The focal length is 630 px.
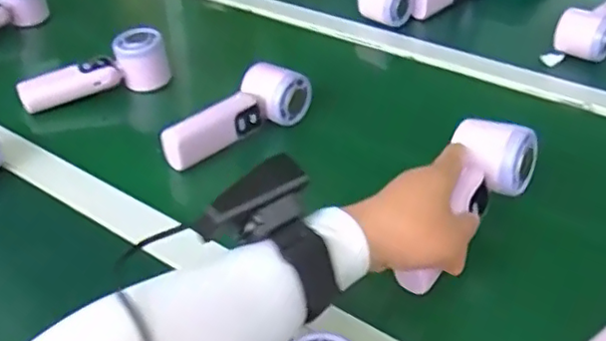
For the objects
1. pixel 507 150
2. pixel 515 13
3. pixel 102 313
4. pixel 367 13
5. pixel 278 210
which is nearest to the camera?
pixel 102 313

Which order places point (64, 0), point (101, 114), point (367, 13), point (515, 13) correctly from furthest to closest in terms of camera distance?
point (64, 0) → point (515, 13) → point (367, 13) → point (101, 114)

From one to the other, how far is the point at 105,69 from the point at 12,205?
7.31 inches

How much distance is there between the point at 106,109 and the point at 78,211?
125 millimetres

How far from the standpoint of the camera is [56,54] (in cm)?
96.9

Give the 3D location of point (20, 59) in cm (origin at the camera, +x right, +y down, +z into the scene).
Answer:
(-41.5, -16.3, 91.9)

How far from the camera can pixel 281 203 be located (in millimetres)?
370

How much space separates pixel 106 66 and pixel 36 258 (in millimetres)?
227

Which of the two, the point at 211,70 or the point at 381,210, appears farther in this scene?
the point at 211,70

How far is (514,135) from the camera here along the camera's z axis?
492mm

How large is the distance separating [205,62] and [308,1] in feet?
0.694

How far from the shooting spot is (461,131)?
1.661 ft

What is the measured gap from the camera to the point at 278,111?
25.45 inches

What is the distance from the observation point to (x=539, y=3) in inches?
42.69

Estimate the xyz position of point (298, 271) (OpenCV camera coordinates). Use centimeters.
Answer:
(-0.3, 5.8, 35.7)

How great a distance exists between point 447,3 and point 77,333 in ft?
2.460

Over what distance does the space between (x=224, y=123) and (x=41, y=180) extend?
19.9cm

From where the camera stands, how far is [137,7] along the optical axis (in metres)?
1.198

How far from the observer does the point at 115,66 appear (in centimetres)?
71.2

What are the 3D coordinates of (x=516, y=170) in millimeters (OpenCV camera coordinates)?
(167, 0, 489)

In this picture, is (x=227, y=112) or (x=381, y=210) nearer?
(x=381, y=210)

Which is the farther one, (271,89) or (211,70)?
(211,70)

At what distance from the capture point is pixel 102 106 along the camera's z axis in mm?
729
